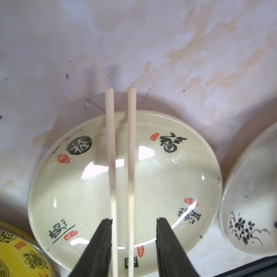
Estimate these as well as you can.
[INFO] the cream plate located at column 162, row 186 along-axis offset from the jaw tips: 5cm
[INFO] side shift to align with the cream plate located at column 162, row 186: Right by 3cm
[INFO] the white plate located at column 254, row 199 forward distance from tips along the approach axis: 6cm
[INFO] the white plate located at column 254, row 199 sideways correction: Right by 13cm
